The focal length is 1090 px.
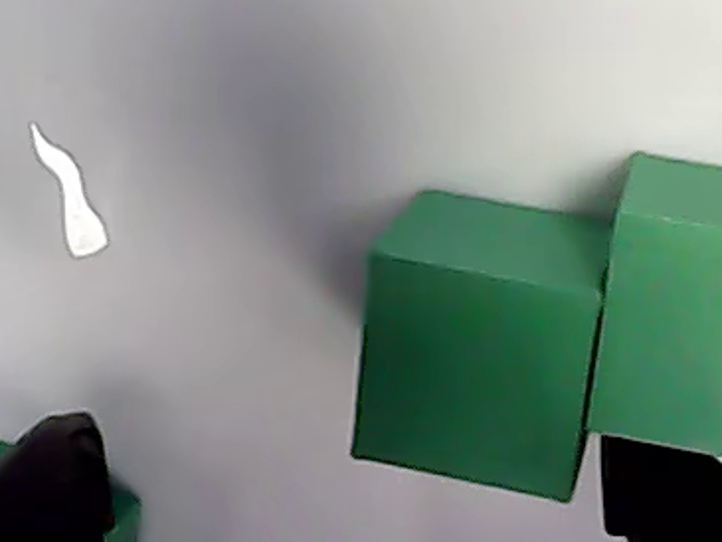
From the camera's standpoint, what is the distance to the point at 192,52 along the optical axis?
0.11 metres

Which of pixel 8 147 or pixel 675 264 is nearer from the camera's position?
pixel 675 264

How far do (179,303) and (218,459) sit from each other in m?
0.02

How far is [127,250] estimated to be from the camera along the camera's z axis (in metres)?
0.12

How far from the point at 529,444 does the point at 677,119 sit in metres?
0.03

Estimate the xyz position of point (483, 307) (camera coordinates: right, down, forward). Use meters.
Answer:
(0.010, 0.003, 0.091)

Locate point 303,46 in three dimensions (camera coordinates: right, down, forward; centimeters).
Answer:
(-0.6, -2.1, 10.2)

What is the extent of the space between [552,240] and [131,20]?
0.05 meters

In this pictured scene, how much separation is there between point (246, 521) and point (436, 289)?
46 millimetres

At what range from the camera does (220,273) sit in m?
0.11

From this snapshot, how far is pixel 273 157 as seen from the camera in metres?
0.11

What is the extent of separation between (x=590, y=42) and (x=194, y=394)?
57mm

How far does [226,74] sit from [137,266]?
0.079ft

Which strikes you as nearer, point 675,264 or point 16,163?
point 675,264

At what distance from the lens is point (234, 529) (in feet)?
0.41

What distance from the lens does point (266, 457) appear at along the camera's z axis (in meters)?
0.12

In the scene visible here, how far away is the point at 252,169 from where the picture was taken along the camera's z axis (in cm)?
10.8

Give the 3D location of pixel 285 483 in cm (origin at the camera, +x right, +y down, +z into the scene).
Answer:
(-0.9, 2.4, 11.9)

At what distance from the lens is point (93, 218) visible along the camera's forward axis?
0.12 meters

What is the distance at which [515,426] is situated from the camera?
93 millimetres
